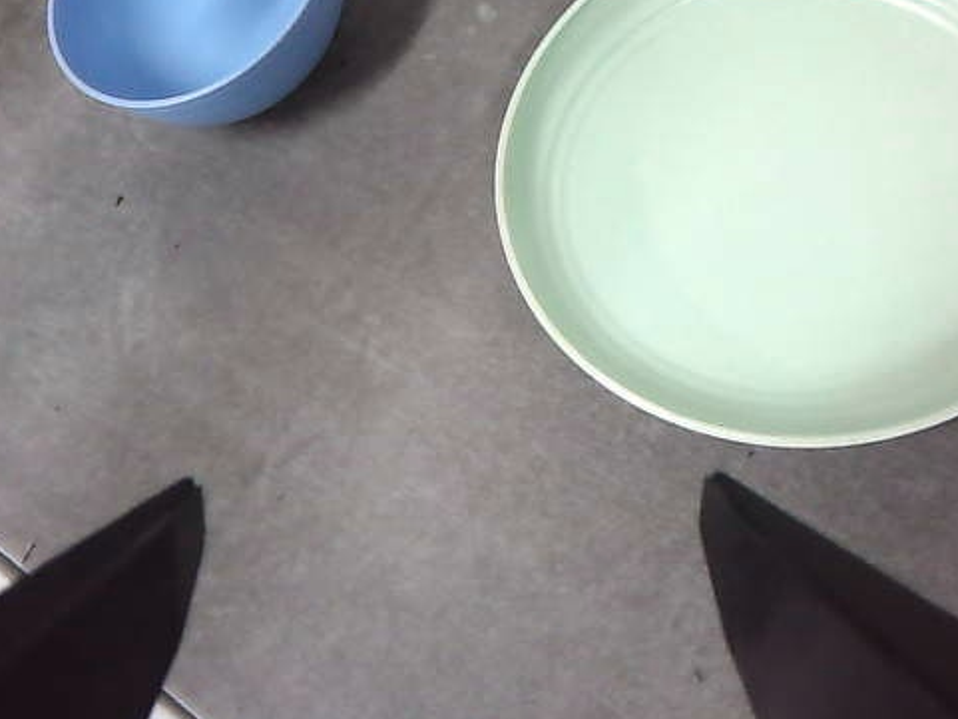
Which side of the image would the green plate located at (783, 184) move toward on its way to the blue bowl located at (194, 24), the left or the right? Format: JSON
Answer: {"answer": "left"}
in the photo, does the green plate located at (783, 184) have to go down or up to get to the blue bowl located at (194, 24)? Format: JSON
Answer: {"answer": "up"}
